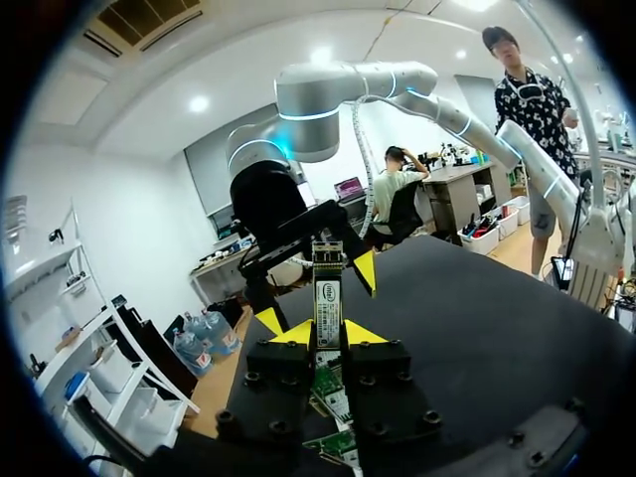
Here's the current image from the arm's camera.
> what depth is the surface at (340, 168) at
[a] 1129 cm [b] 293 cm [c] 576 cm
b
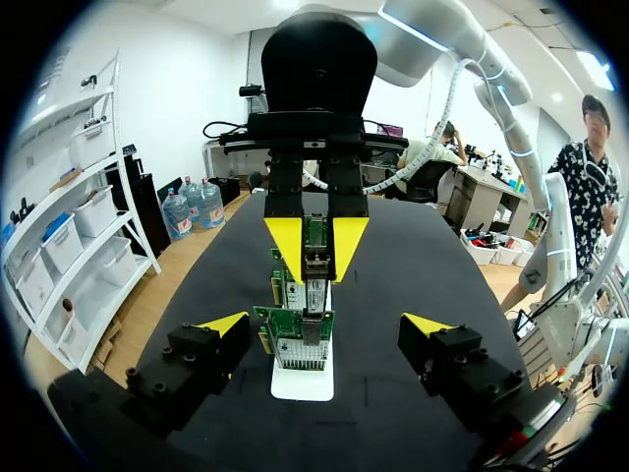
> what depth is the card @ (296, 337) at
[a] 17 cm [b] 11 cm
a
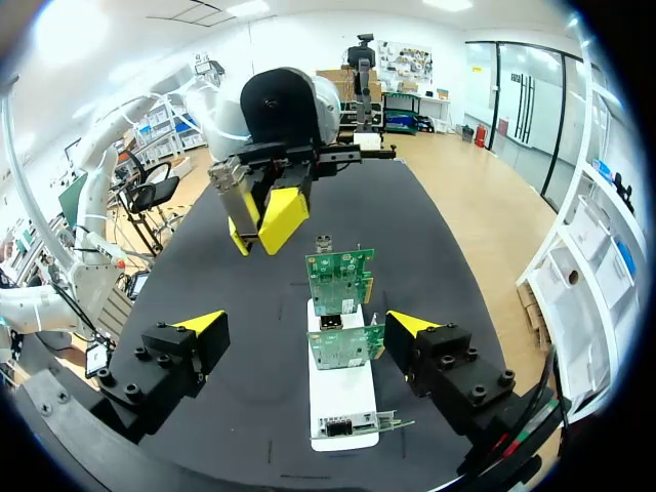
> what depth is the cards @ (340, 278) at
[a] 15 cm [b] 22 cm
b
